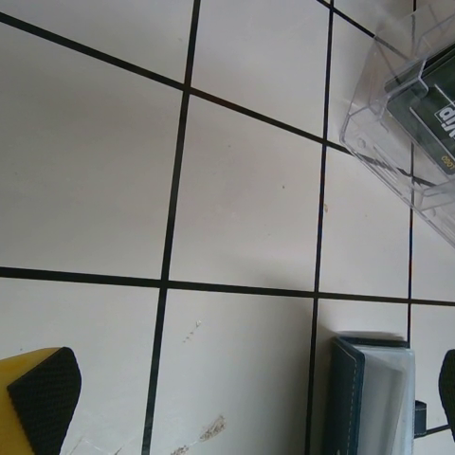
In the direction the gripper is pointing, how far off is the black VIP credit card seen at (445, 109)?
185 mm.
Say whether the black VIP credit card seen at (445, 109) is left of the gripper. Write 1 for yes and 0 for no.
0
